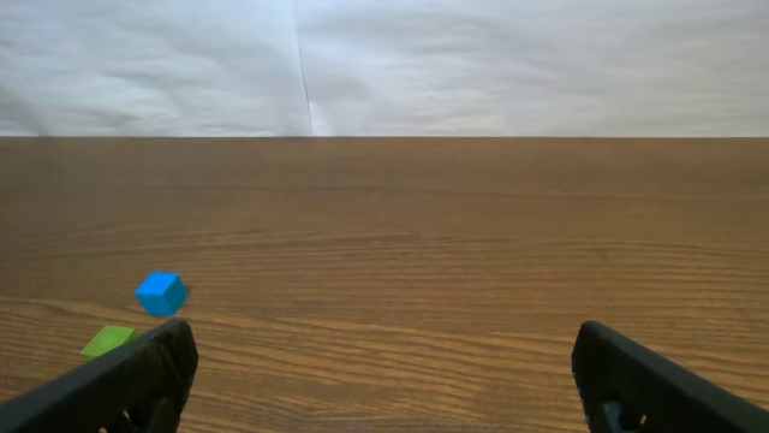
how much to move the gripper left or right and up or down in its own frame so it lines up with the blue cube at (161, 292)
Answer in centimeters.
left: 19.1, then down: 13.7
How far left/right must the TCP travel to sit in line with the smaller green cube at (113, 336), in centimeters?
left: 20.2
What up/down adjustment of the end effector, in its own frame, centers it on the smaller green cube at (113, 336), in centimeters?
down: 13.8
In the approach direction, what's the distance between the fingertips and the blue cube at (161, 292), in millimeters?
186
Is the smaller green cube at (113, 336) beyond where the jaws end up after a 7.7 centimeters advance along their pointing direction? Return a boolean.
true
